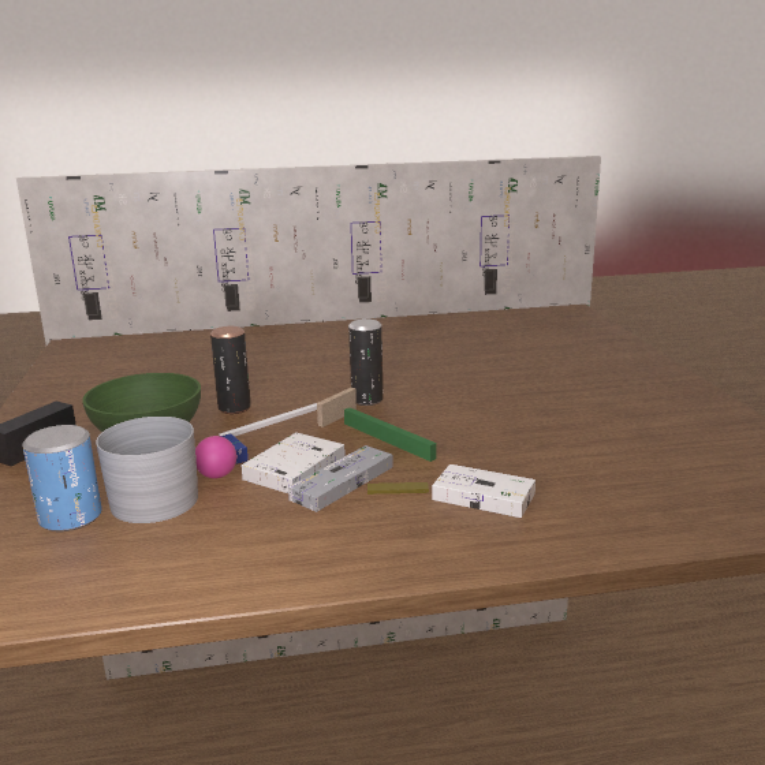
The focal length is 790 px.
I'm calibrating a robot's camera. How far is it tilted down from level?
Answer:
approx. 21 degrees
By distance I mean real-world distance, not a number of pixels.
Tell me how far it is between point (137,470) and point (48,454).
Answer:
approx. 9.9 centimeters
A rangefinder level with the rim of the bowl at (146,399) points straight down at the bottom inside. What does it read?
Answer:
approx. 6.5 centimeters
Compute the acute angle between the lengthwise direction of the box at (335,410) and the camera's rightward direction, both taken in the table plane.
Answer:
approx. 52 degrees
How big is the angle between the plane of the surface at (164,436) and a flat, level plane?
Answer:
approx. 88 degrees
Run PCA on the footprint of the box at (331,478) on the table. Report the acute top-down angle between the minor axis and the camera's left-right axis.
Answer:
approx. 40 degrees
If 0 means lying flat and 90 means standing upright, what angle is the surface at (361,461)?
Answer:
approx. 0 degrees
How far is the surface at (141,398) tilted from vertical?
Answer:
approx. 31 degrees
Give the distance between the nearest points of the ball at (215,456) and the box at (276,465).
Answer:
approx. 1.1 centimeters
